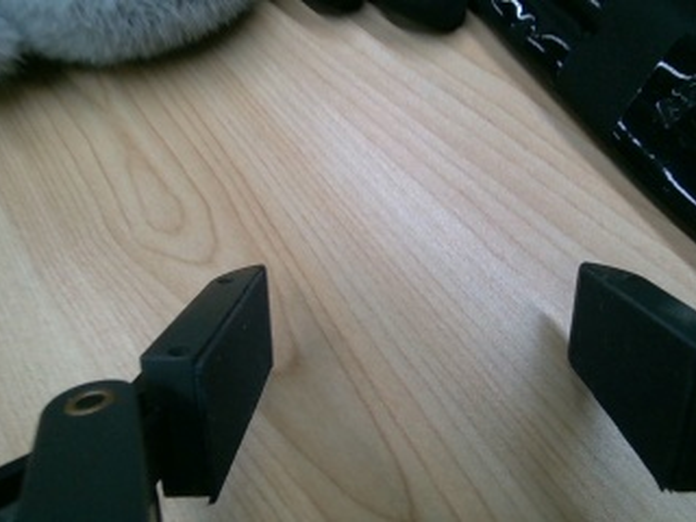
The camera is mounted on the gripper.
What's the camera depth reading for the spot at pixel [18, 455]?
a. 0.446 meters
b. 0.107 meters
c. 0.277 meters
d. 0.172 meters
b. 0.107 meters
In terms of distance from the camera, does the spot at pixel [466, 327] exceed the spot at pixel [46, 135]?
a. Yes
b. No
b. No
Camera-to-spot at pixel [212, 201] range?
a. 0.132 meters
b. 0.266 meters
a. 0.132 meters
Along the viewing direction, how far away is the spot at pixel [216, 151]?
a. 0.139 meters
b. 0.099 meters
a. 0.139 meters
Does the gap between the lens and the spot at pixel [338, 312] exceed 0.06 meters?
a. No
b. Yes
b. Yes
What is the distance between the camera and the spot at pixel [305, 33]?
a. 0.292 meters
b. 0.157 meters
b. 0.157 meters
Taking depth into account, what's the distance between the spot at pixel [466, 327] and the spot at pixel [46, 135]?
a. 0.029 meters
b. 0.049 meters
c. 0.081 meters
d. 0.135 meters
d. 0.135 meters
